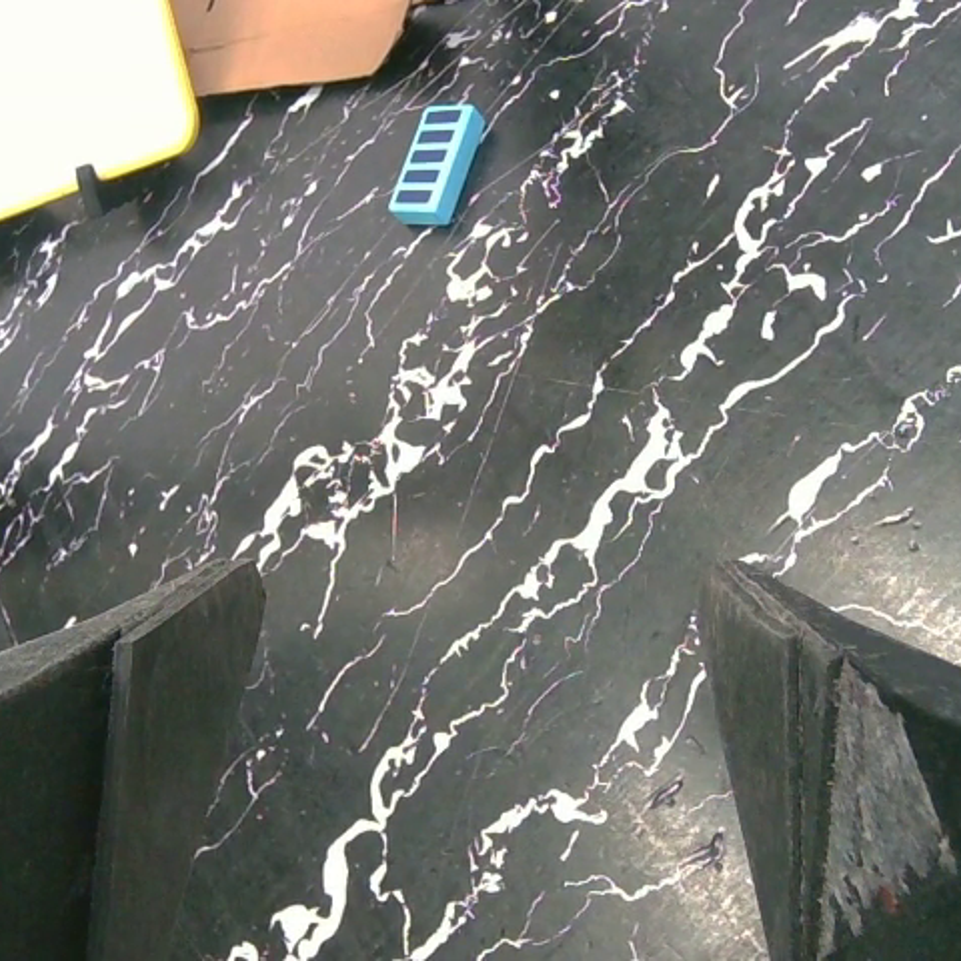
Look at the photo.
Okay, and how long is the small blue ribbed block? Use a full sentence.
=> End to end, the small blue ribbed block spans about 62 millimeters.
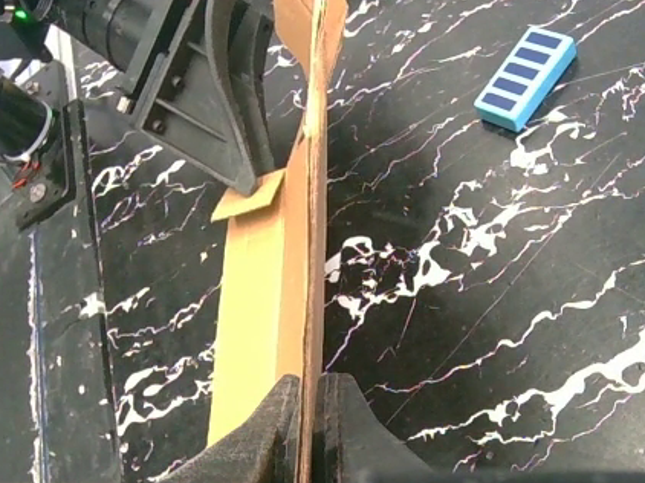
Okay, and how long is the small blue striped block? Use a full sentence.
=> End to end, the small blue striped block spans about 61 millimeters.
